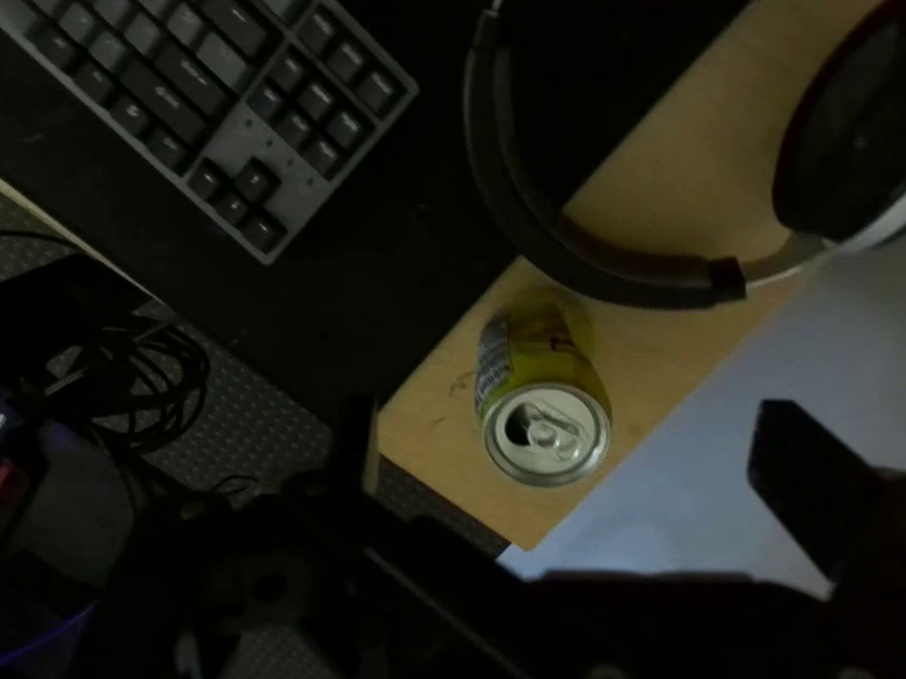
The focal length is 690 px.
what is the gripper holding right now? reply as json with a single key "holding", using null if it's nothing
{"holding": null}
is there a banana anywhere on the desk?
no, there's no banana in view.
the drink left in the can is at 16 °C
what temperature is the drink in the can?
16 °C
how far the keyboard at (233, 113) from the can at (549, 378)
Answer in cm. No need to be exact.
Between the keyboard at (233, 113) and the can at (549, 378), the distance is 21 cm.
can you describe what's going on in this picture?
it's a dim view looking down at a desk, with a dark keyboard on a black mat, a pair of headphones and an opened yellow-green drink can on the wooden surface. dark gripper parts show along the bottom and right, and there's a tangle of black cable off to the left.
